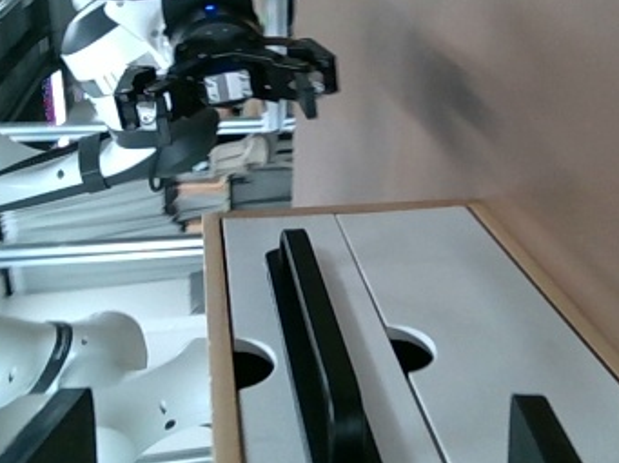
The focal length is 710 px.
Measured from the fingertips, the handle at (325,376) is 11.7 cm away.
